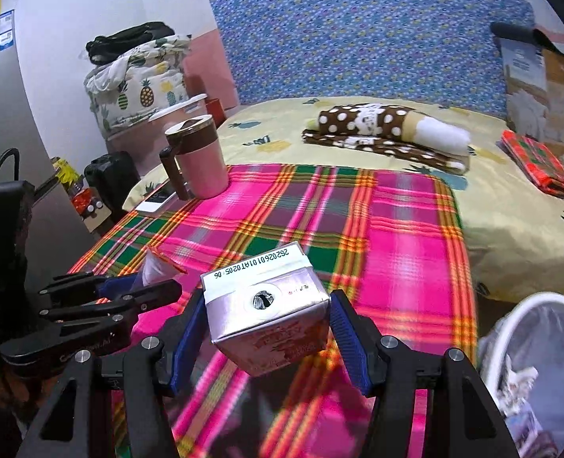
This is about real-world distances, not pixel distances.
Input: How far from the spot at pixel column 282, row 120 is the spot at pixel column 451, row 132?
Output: Looks like 693 millimetres.
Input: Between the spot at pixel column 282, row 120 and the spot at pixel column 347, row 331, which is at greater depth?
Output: My answer is the spot at pixel column 282, row 120.
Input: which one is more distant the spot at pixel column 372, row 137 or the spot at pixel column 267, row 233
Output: I'd go with the spot at pixel column 372, row 137.
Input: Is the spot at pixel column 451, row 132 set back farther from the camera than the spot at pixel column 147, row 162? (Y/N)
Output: N
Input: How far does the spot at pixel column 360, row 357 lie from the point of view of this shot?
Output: The camera is 74 millimetres from the spot at pixel column 360, row 357.
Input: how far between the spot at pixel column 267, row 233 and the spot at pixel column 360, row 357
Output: The distance is about 251 millimetres.
